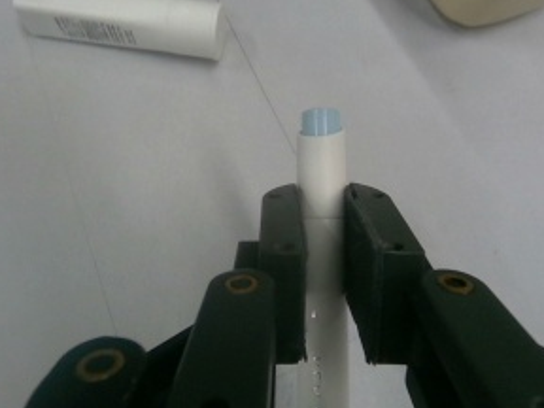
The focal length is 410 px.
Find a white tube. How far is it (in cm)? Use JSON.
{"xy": [74, 12], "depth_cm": 17.4}
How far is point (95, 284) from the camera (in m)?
0.15
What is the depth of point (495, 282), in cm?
16.9
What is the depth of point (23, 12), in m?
0.18
